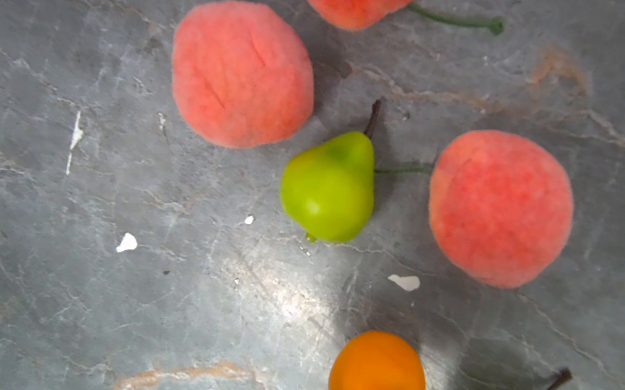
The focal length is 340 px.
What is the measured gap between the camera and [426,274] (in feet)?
0.387

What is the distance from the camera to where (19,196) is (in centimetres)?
16.4

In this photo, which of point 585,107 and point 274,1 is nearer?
point 585,107

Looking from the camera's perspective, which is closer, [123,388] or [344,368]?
[344,368]

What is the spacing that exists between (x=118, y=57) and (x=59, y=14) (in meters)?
0.030

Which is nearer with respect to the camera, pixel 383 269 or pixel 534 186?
pixel 534 186

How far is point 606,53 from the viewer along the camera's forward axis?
100mm

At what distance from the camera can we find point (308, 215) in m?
0.100

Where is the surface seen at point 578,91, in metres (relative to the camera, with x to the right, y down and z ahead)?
(0.087, -0.031, 0.103)

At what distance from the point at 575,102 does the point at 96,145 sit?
0.180 meters

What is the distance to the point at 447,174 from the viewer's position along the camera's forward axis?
8.7 centimetres

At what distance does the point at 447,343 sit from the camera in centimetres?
11.7

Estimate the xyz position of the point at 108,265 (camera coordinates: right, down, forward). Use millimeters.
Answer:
(-87, 29, 154)

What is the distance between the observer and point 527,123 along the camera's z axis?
0.351 ft

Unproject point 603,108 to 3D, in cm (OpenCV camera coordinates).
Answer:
(9.4, -2.6, 10.1)

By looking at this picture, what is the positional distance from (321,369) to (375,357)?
37mm

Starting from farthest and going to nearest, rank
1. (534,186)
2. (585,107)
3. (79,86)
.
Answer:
(79,86) > (585,107) > (534,186)

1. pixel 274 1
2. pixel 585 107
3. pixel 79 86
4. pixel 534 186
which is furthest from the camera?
pixel 79 86

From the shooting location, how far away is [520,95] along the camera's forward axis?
10.7cm

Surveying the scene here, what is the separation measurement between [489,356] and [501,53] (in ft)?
0.328

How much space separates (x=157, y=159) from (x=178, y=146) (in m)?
0.011

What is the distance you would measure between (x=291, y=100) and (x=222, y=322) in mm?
92

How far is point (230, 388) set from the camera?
0.467 feet
